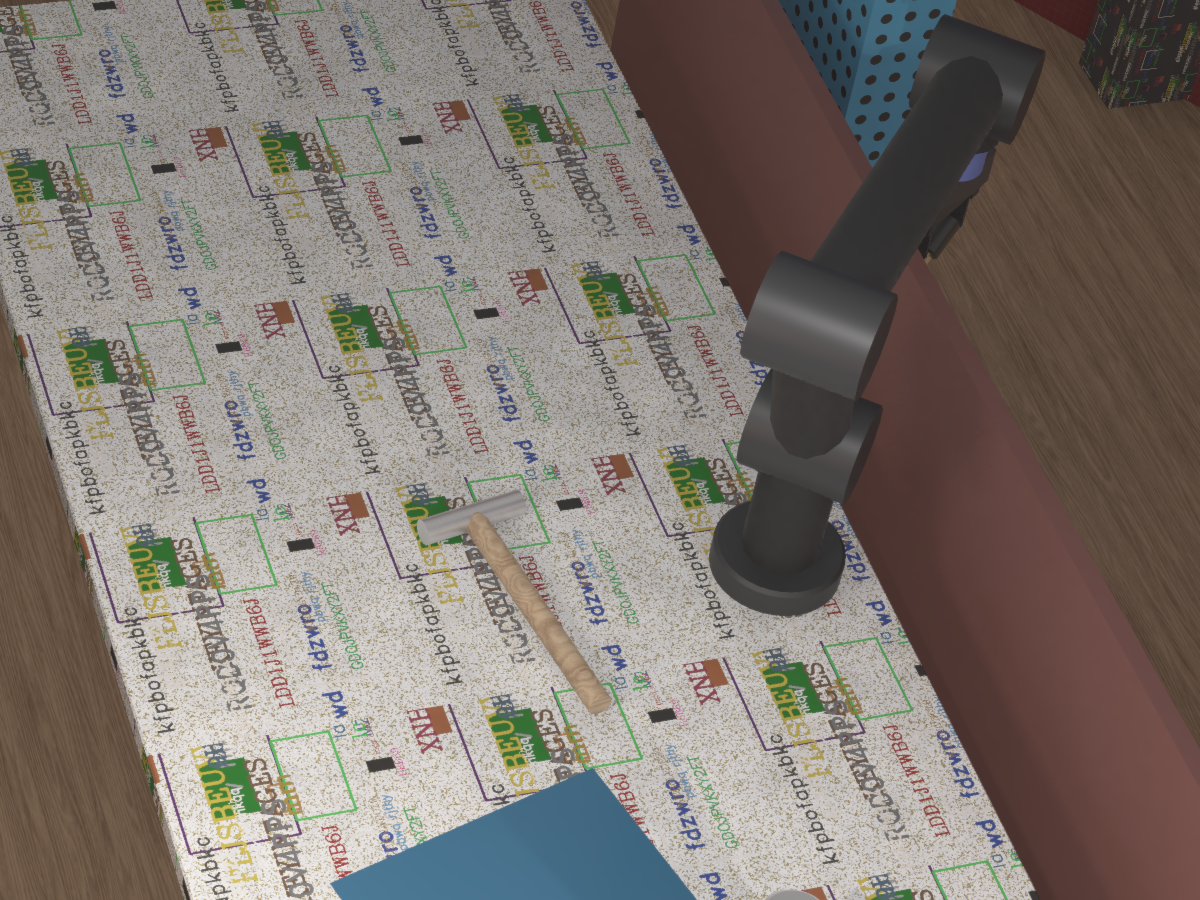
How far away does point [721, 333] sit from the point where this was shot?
12.0 ft
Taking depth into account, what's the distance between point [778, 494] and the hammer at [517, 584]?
0.9 ft
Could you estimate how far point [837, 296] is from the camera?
9.9 ft
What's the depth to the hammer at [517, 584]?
11.0 ft
